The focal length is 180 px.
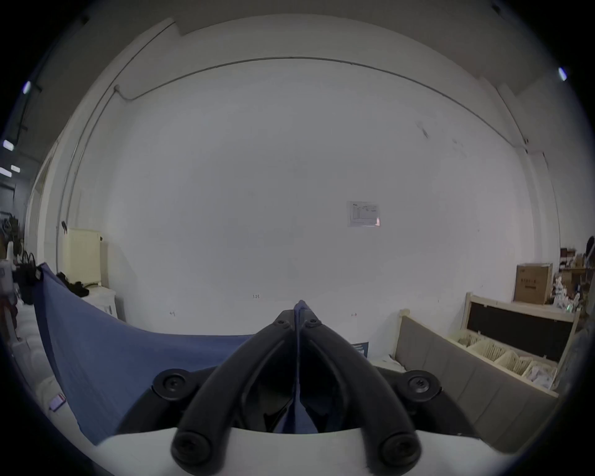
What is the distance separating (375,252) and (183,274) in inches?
49.99

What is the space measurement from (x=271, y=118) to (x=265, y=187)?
0.576m

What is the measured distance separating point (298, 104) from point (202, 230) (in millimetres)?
1179

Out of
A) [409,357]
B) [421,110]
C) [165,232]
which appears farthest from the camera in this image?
[421,110]

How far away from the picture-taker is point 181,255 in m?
1.018

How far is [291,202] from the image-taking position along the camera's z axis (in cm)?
105.7

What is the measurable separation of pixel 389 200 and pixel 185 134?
1.665 metres

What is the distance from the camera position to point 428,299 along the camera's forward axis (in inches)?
40.35

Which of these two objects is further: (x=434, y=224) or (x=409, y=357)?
(x=434, y=224)

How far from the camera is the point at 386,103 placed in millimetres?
1129

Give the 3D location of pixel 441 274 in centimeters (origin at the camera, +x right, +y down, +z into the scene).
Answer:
(110.2, 28.0, 103.8)

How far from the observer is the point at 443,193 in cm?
108.6

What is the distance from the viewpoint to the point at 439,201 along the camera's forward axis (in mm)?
1080

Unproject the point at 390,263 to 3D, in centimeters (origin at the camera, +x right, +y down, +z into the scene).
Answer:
(61.2, 16.6, 104.4)

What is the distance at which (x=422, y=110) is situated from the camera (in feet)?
3.716

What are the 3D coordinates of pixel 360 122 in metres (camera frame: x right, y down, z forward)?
(0.483, -0.886, 1.107)

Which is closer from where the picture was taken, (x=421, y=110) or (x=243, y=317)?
(x=243, y=317)

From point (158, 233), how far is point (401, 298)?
1.783 meters

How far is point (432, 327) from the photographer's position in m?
1.012

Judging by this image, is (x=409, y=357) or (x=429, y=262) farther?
(x=429, y=262)

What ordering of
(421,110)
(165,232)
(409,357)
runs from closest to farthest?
1. (409,357)
2. (165,232)
3. (421,110)

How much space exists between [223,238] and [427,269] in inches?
55.83

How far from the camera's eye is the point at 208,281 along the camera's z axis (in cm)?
101.0
